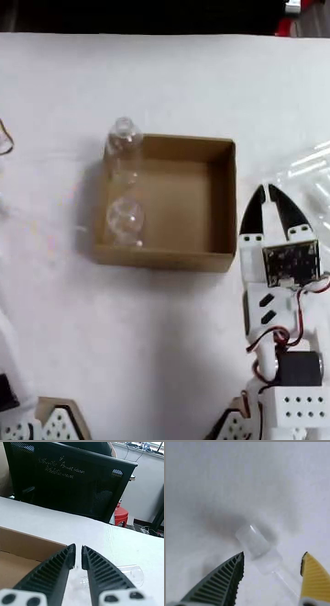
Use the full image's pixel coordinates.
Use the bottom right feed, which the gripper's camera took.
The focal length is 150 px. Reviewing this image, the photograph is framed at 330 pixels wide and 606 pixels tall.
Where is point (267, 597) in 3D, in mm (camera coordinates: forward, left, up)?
(172, -21, -81)

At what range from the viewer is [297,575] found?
0.178 metres

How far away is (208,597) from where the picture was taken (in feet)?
0.268

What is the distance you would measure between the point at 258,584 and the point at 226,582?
0.084 meters

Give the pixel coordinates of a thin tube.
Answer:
[257, 545]

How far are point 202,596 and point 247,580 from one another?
88 millimetres

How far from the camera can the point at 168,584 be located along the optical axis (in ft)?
0.483

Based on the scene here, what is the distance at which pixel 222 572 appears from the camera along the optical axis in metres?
0.097

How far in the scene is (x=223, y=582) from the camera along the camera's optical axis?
0.091 meters

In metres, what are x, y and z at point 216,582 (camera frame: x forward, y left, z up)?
(0.090, 0.018, -0.034)

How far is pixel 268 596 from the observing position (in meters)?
0.172

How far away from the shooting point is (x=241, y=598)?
165mm

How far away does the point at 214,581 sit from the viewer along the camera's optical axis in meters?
0.090
